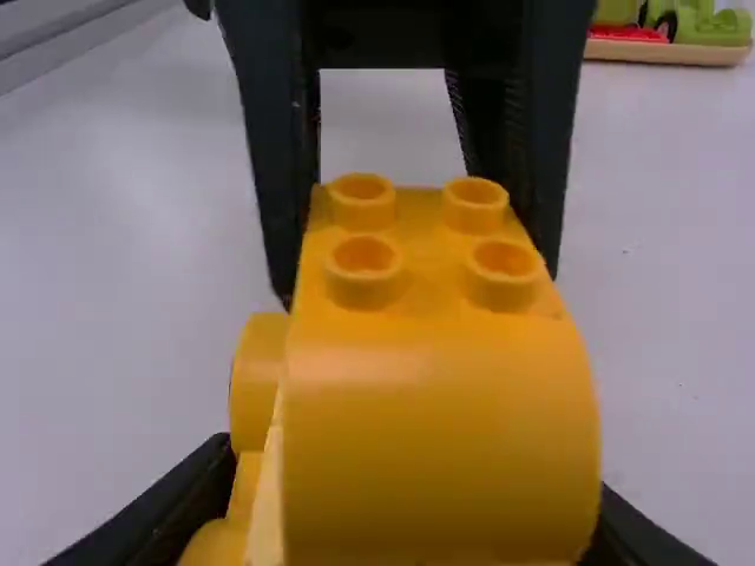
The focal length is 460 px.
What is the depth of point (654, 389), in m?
0.125
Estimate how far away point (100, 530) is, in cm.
5.9
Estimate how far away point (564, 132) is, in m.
0.066
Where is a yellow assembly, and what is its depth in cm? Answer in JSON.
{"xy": [437, 414], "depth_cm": 4.4}
